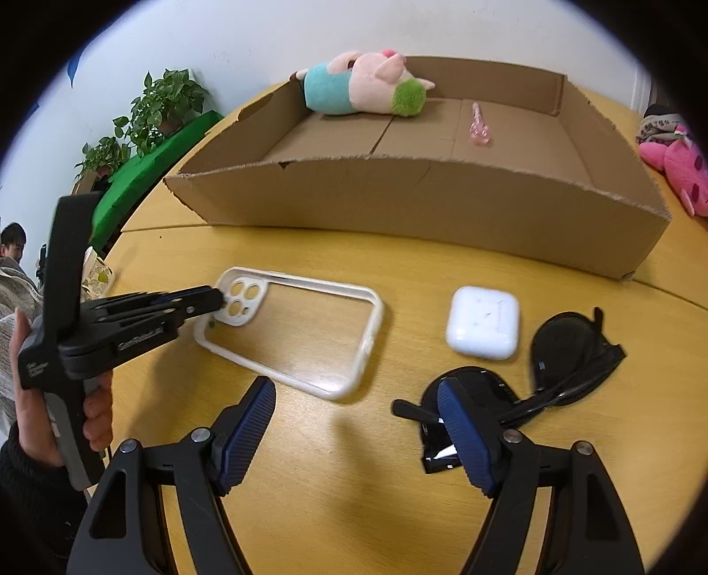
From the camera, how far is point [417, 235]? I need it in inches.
Approx. 7.8 inches
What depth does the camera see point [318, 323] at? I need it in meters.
Approx. 0.189 meters
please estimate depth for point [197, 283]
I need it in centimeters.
Approx. 24.6 centimeters
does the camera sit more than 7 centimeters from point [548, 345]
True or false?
True
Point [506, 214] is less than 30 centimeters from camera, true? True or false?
True
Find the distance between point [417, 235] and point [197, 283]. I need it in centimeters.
Approx. 21.8 centimeters
